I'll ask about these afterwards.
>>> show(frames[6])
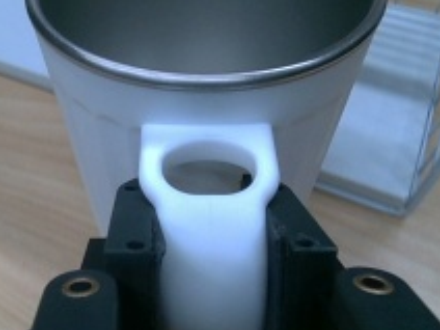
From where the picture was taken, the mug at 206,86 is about 8.5 centimeters away.
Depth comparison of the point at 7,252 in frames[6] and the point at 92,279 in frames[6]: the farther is the point at 7,252 in frames[6].
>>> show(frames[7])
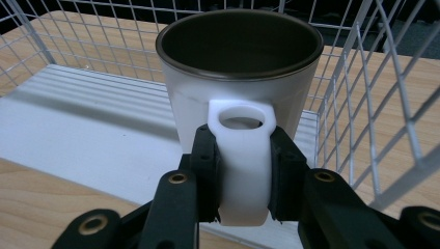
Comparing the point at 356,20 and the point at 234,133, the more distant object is the point at 356,20.
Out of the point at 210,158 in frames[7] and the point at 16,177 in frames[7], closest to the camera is the point at 210,158 in frames[7].
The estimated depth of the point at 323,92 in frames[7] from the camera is 28.9 centimeters.
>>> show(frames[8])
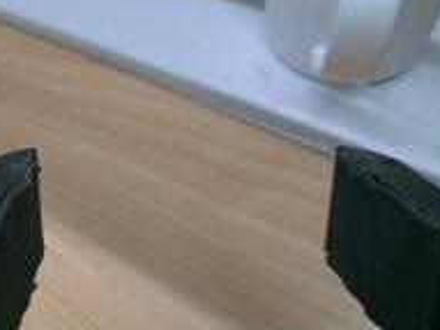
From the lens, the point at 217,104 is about 26.5 centimeters away.
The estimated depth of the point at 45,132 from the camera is 25.7 centimeters.
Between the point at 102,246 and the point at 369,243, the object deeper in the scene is the point at 102,246.
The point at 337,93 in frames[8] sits 25.6 centimeters from the camera.
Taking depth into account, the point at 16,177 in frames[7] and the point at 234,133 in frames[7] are 26.3 centimeters apart.
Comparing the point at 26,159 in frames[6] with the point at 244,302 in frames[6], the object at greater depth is the point at 26,159 in frames[6].
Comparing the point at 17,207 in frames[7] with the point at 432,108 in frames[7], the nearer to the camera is the point at 17,207 in frames[7].
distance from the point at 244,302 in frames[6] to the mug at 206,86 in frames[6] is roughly 3.9 centimeters
